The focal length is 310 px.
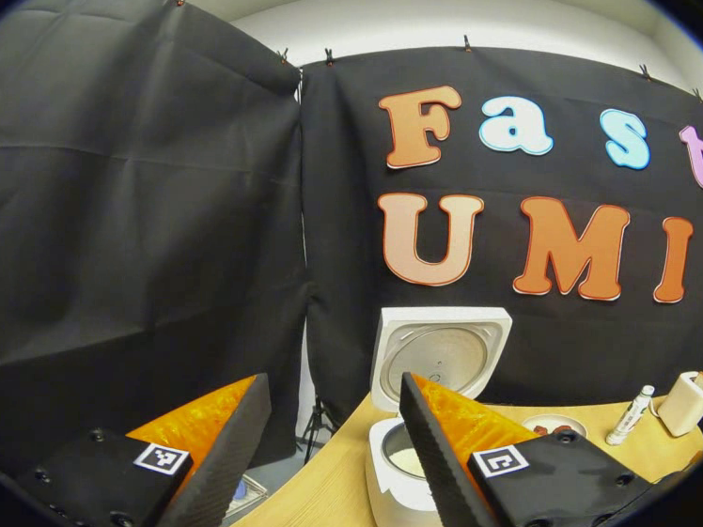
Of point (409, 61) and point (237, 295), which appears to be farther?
point (409, 61)

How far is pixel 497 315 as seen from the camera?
448mm

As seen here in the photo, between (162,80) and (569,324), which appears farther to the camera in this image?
(569,324)

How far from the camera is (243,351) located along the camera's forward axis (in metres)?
0.78

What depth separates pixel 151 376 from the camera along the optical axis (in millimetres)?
508

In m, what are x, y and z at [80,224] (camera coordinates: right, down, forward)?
(-0.501, -0.079, 0.383)

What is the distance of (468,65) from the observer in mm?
793

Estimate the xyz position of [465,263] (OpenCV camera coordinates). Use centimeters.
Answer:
(33.5, 0.2, 83.7)

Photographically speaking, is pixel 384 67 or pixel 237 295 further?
pixel 384 67

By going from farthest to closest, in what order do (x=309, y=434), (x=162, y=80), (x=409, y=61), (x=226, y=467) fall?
(x=309, y=434)
(x=409, y=61)
(x=162, y=80)
(x=226, y=467)

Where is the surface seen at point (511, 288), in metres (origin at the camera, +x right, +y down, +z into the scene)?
(0.465, 0.086, 0.782)

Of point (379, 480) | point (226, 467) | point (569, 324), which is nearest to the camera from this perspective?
point (226, 467)

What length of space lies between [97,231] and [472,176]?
0.97 metres

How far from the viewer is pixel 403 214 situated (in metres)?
0.90

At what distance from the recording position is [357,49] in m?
0.95

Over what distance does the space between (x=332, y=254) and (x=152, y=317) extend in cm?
63.3

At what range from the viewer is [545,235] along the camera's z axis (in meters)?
0.73

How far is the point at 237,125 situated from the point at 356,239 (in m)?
0.57

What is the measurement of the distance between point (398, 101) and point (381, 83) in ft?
0.42

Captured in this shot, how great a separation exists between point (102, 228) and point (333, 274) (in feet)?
2.43

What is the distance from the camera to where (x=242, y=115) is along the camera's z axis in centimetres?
77.9

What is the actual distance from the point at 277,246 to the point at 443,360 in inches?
25.39

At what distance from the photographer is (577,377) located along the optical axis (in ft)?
2.26
